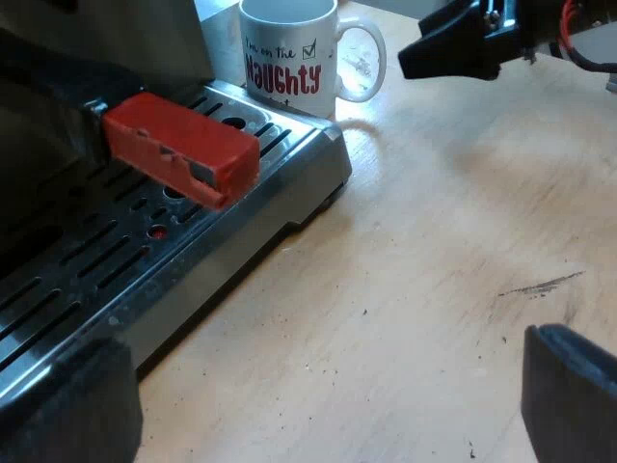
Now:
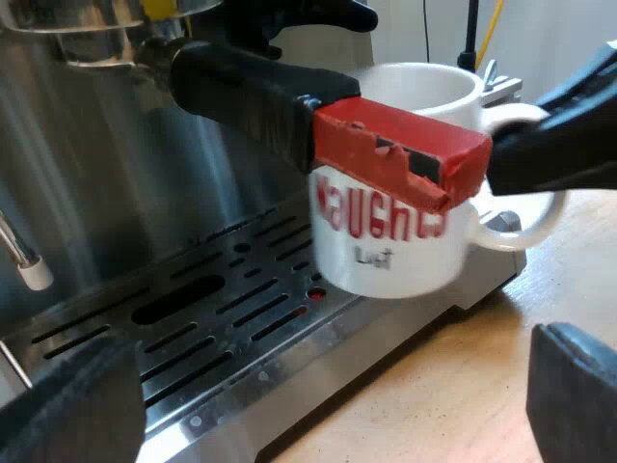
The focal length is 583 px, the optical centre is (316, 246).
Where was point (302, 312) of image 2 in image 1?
[145, 252]
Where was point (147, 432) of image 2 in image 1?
[9, 391]
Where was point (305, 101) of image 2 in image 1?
[92, 108]
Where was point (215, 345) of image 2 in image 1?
[62, 298]
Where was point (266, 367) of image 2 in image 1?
[115, 311]
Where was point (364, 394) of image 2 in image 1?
[216, 312]
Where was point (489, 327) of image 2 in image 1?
[322, 234]
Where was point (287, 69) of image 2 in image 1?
[73, 65]
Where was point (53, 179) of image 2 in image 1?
out of view
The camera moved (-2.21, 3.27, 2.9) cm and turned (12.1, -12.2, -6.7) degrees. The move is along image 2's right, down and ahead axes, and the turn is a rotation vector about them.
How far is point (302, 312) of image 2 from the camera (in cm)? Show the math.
Match in image 1: (145, 252)
Lens distortion: small
Without the rotation = (145, 252) rotated by (-12.1, 12.2, 6.7) degrees = (265, 362)
Shift in y = 362 − 312 = 50 px
Pixels from centre = 362 − 246 = 116 px
Depth = (focal length × move down − pixels from centre × move ahead) / shift = (583 × 3.27 − 116 × 2.9) / 50 = (1906.41 − 336.4) / 50 = 1570.01 / 50 = 31.4 cm
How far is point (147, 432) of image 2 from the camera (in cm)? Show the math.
Match in image 1: (9, 391)
Lens distortion: small
Without the rotation = (9, 391) rotated by (-12.1, 12.2, 6.7) degrees = (118, 481)
Shift in y = 481 − 432 = 49 px
Pixels from centre = 481 − 246 = 235 px
Depth = (focal length × move down − pixels from centre × move ahead) / shift = (583 × 3.27 − 235 × 2.9) / 49 = (1906.41 − 681.5) / 49 = 1224.91 / 49 = 25.0 cm
